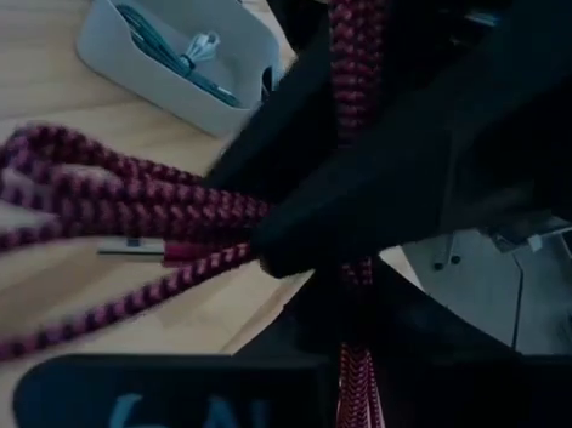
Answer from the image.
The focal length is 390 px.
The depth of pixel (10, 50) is 34.6 centimeters.
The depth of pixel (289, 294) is 46.7 centimeters.
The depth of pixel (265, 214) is 8.1 centimeters.
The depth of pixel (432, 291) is 260.6 centimeters.
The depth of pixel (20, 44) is 35.4 centimeters.
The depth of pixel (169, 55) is 42.3 centimeters.
